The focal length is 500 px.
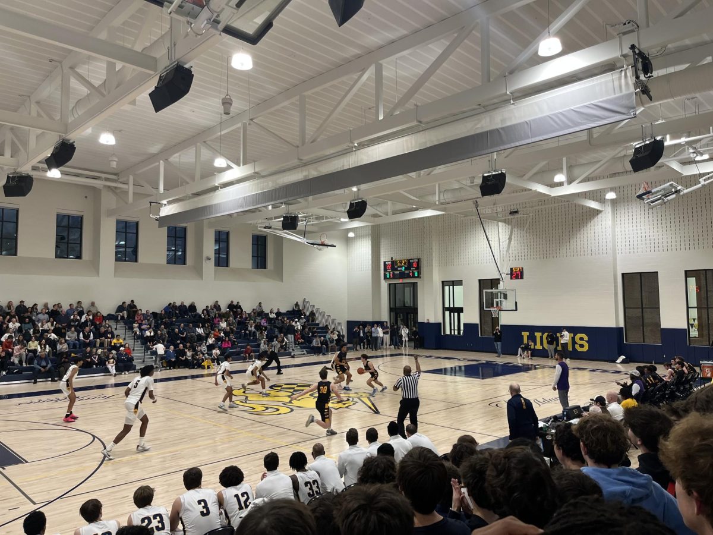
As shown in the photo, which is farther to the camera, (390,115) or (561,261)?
(561,261)

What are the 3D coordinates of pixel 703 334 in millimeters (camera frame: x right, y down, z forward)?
(14500, 2816, 20969)

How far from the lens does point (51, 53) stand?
1105 cm

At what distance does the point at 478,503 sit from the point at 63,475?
26.3 ft

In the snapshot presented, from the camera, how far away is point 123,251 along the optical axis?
2641cm

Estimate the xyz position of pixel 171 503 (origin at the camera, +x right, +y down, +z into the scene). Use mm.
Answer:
(-2554, 3251, 6930)

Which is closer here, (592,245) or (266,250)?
(592,245)

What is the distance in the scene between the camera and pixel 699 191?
20.7 m

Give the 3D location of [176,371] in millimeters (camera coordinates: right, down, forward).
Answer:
(-7692, 4448, 21422)

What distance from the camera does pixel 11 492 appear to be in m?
7.52

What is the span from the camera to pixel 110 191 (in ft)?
81.1

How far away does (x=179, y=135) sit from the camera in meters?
16.5

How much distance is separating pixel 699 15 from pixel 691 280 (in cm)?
1769

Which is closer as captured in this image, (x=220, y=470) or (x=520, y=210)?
(x=220, y=470)

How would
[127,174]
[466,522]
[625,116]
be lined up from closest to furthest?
[466,522] → [625,116] → [127,174]

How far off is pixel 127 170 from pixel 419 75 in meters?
14.4

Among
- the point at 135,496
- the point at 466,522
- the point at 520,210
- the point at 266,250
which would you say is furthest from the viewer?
the point at 266,250

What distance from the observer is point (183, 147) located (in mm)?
16922

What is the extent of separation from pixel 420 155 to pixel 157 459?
25.6 ft

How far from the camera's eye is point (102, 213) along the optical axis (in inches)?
968

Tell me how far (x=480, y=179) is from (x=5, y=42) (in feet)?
57.4

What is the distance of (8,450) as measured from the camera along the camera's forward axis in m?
9.78

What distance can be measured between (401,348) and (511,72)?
22453mm
